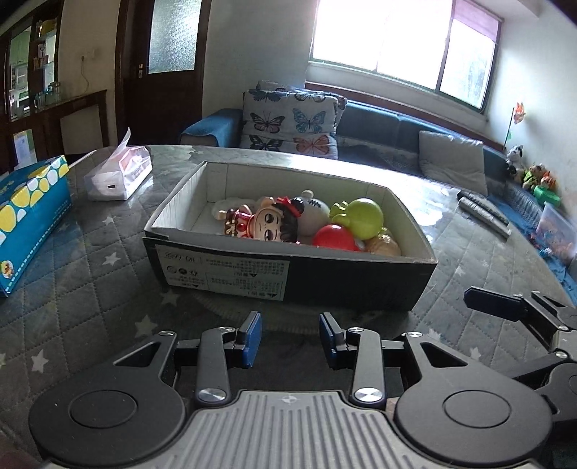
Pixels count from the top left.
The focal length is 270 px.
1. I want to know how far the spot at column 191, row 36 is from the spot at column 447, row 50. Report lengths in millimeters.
2540 mm
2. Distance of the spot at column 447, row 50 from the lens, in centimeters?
184.4 cm
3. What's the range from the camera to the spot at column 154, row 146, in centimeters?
60.0 cm
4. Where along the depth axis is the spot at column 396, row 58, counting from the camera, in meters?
2.023 m
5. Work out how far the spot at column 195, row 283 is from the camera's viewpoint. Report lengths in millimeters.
246 mm
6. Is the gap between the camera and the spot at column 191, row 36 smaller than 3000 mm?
yes
